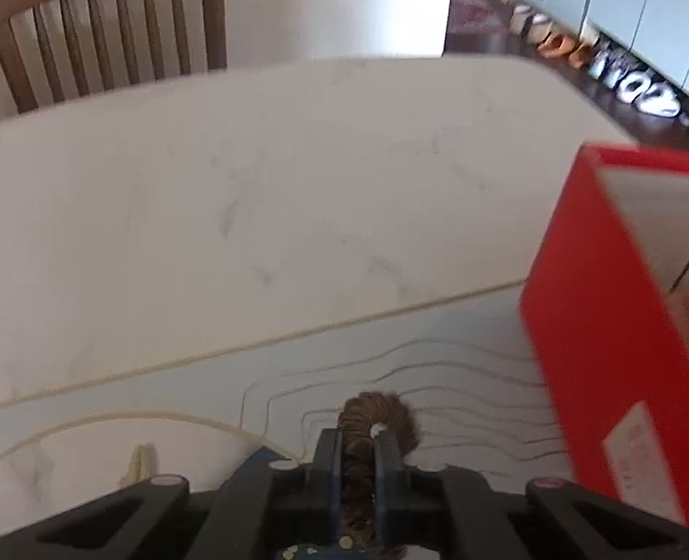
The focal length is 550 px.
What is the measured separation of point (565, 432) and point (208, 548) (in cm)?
20.1

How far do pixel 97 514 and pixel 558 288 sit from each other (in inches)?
8.09

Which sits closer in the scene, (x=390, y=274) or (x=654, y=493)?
(x=654, y=493)

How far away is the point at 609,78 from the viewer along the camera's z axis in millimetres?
2044

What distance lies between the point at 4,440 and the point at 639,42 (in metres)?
2.49

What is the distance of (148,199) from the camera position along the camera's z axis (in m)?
0.33

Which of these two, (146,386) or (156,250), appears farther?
(156,250)

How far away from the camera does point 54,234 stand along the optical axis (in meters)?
0.31

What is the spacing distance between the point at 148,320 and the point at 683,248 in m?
0.29

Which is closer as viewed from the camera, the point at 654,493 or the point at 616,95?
the point at 654,493

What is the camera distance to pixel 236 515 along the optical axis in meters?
0.08

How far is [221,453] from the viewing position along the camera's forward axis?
223mm

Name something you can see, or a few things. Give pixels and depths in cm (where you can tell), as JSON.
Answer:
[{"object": "brown coiled hair tie", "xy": [376, 418]}, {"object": "white counter", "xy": [154, 225], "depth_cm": 31.7}, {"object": "pale patterned mat", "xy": [8, 473], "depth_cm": 20.7}, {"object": "red shoebox", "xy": [613, 343], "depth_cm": 18.0}]

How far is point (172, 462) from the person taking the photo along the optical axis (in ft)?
0.72

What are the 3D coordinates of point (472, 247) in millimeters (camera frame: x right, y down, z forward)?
(75, -19, 312)

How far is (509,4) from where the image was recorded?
2579mm

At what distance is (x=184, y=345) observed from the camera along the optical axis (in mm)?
260

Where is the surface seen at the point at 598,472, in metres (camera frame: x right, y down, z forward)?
(0.103, 0.077, 0.192)
